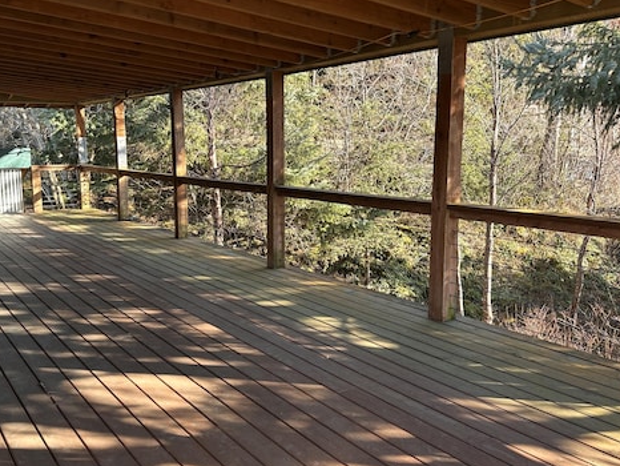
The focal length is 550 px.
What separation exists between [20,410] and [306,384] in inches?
62.9

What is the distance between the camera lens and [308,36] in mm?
4816

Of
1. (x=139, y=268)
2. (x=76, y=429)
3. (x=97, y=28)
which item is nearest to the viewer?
(x=76, y=429)

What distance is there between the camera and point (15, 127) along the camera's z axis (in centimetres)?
1895

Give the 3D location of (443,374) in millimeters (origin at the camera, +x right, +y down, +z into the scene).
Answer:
(832, 888, 3502)

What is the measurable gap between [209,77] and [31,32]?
2.81 meters

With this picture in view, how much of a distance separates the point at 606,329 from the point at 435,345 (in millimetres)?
6868

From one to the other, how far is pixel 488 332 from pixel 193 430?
2.57 meters

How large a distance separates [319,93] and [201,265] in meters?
7.60

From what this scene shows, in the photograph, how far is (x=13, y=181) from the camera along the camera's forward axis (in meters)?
11.5

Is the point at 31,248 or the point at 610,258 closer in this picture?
the point at 31,248

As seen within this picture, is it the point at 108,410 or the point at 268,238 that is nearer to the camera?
the point at 108,410

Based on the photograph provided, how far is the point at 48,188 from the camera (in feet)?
57.6

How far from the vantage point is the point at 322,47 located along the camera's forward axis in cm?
528

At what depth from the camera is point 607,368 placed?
368cm

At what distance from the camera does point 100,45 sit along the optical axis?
18.3 feet

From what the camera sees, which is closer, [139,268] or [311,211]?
[139,268]

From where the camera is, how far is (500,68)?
1006 cm

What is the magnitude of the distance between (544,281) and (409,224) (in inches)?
116

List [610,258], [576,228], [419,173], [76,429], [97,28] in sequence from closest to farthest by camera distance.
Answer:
[76,429]
[576,228]
[97,28]
[610,258]
[419,173]

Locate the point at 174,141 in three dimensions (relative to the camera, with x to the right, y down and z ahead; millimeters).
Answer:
(-2085, -1403, 8364)

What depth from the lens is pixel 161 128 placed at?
47.7 feet

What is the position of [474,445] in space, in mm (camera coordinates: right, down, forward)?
(775, 1007, 2659)
